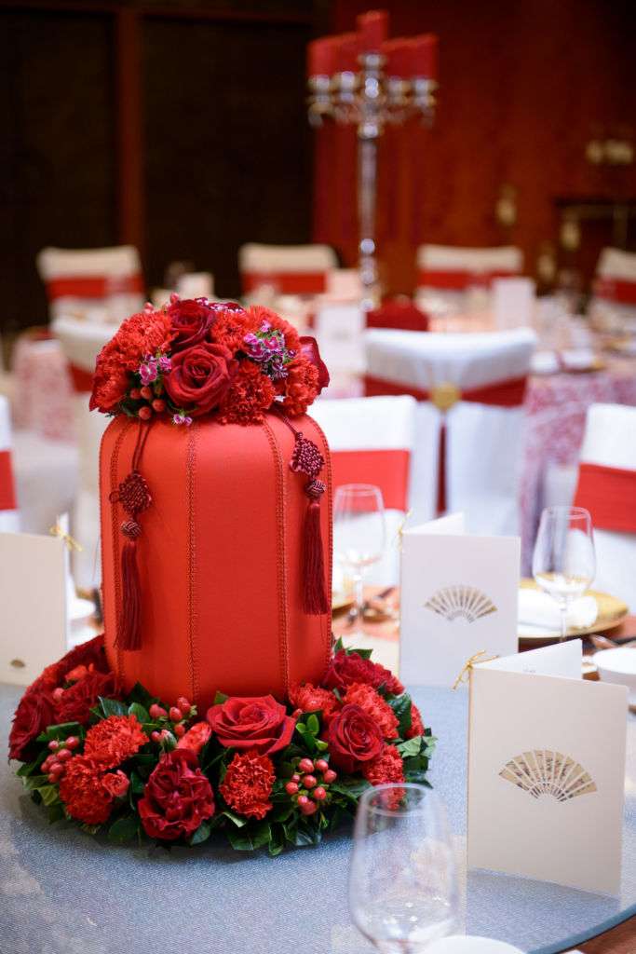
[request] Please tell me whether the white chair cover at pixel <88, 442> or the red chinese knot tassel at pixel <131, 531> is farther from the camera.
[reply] white chair cover
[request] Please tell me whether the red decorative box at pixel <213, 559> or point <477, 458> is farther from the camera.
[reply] point <477, 458>
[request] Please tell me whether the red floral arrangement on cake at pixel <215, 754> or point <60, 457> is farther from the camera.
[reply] point <60, 457>
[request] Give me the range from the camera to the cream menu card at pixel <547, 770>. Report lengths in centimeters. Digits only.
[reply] 183.4
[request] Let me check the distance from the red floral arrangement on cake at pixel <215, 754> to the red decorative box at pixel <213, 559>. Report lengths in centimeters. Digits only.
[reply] 18.8
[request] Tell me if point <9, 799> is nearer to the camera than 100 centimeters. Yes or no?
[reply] no
